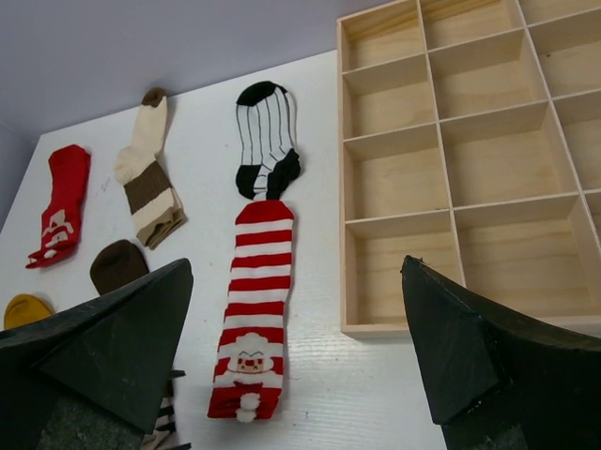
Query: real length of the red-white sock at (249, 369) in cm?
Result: 25.4cm
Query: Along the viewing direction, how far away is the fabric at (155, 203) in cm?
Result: 56.6cm
